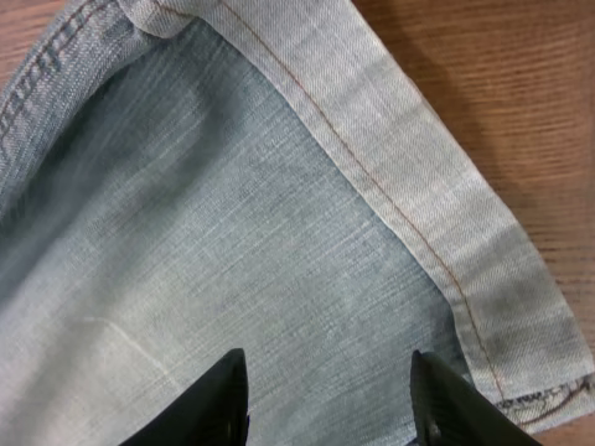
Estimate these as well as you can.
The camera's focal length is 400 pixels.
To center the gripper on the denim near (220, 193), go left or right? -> left
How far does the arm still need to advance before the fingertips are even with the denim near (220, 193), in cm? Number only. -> 7.3
